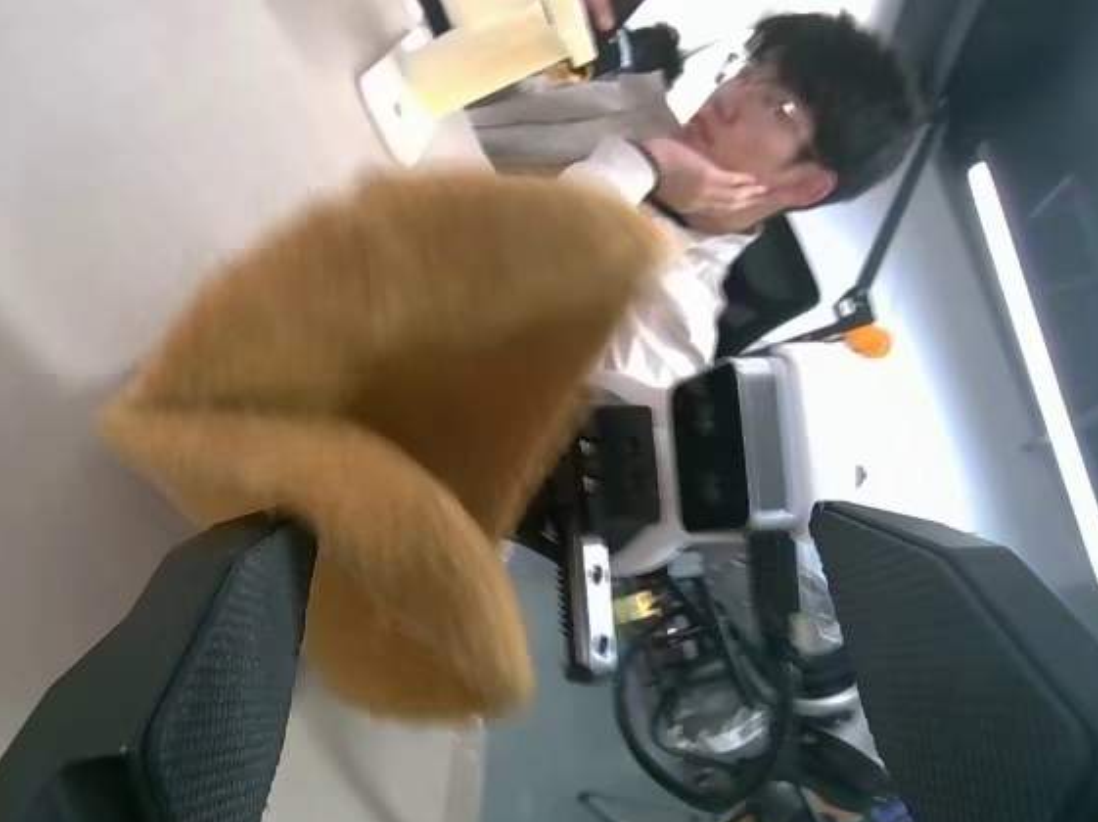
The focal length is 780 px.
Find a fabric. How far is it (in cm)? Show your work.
Location: (374, 380)
Endpoints: (158, 351), (547, 469)
Apparent span = √((547 - 158)² + (469 - 351)²) = 407 px
Real span ≈ 6.6 cm
Distance = focal length × real span / apparent span = 780 × 6.6 / 407 = 12.6 cm
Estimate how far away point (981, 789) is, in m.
0.07
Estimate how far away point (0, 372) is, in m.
0.12
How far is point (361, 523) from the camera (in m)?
0.10
